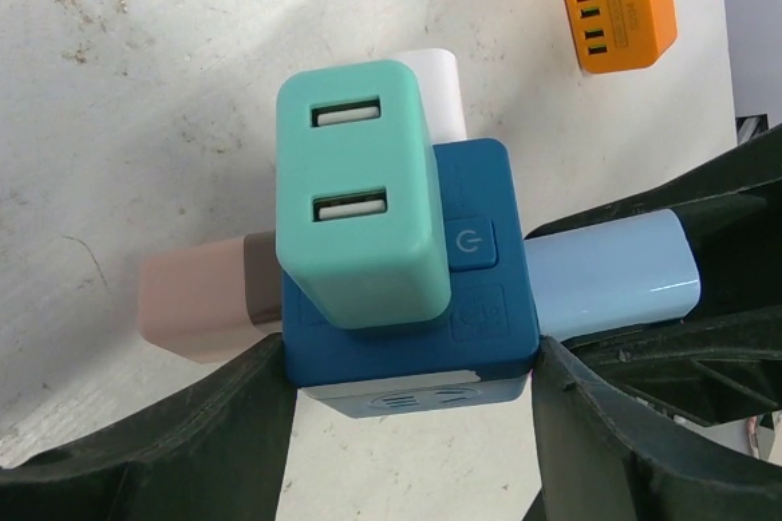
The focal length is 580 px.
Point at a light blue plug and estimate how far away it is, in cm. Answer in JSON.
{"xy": [609, 275], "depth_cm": 14.9}
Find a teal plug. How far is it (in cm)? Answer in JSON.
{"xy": [364, 193], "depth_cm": 9.9}
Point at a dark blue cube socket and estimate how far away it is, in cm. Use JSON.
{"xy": [488, 303], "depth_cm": 13.3}
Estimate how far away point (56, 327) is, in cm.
16.6
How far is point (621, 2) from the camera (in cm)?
32.1
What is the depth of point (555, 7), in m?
0.330
